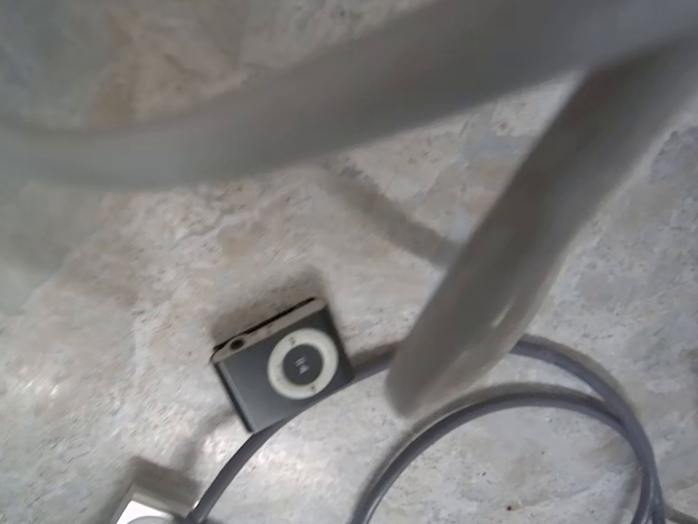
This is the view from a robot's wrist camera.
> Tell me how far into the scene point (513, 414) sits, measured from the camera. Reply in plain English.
The distance from the camera to point (513, 414) comes out to 0.182 meters.
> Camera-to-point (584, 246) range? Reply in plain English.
The distance from the camera to point (584, 246) is 0.169 meters.
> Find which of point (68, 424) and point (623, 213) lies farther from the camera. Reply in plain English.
In terms of distance to the camera, between point (68, 424) and point (623, 213) the larger belongs to point (623, 213).
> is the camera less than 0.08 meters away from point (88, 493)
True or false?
false
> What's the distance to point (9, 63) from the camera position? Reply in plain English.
The depth of point (9, 63) is 0.093 meters.
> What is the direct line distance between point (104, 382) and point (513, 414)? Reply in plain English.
A string stretched from point (104, 382) to point (513, 414) would measure 0.155 meters.
